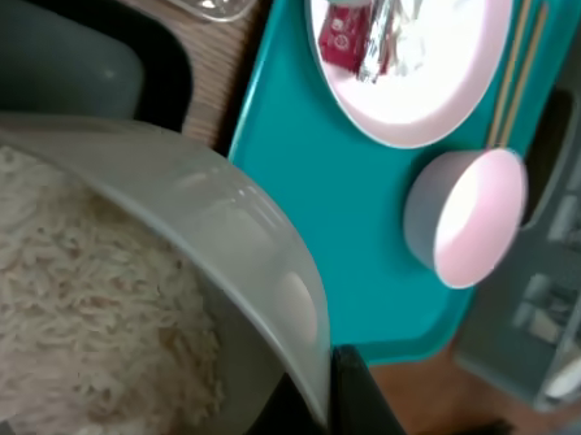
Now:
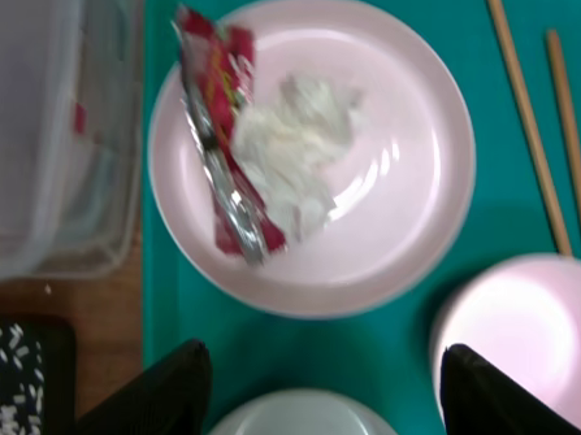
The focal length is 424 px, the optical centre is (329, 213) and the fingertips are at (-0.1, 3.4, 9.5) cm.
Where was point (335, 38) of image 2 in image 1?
out of view
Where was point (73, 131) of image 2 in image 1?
out of view
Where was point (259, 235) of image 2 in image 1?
[382, 58]
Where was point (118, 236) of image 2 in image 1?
out of view
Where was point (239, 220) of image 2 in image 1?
[378, 36]
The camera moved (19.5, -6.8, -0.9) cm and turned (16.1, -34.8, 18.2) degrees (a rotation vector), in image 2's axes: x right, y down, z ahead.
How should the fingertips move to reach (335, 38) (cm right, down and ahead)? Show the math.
In image 1: out of view, so can't triangulate
Depth ~ 25.5 cm
Right of the camera = (x - centre x) * depth / focal length = (335 - 329) * 25.5 / 424 = 0.4 cm
Down from the camera = (y - centre y) * depth / focal length = (38 - 213) * 25.5 / 424 = -10.5 cm
Offset = (right, down, depth) - fingertips = (0.4, -10.5, 25.5) - (-0.1, 3.4, 9.5) = (0.5, -13.9, 16.0) cm
Between the fingers? no
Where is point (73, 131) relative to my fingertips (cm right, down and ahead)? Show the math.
In image 1: out of view, so can't triangulate
Depth ~ 16.9 cm
Right of the camera = (x - centre x) * depth / focal length = (73 - 329) * 16.9 / 424 = -10.2 cm
Down from the camera = (y - centre y) * depth / focal length = (131 - 213) * 16.9 / 424 = -3.3 cm
Offset = (right, down, depth) - fingertips = (-10.2, -3.3, 16.9) - (-0.1, 3.4, 9.5) = (-10.1, -6.7, 7.4) cm
Between the fingers? no
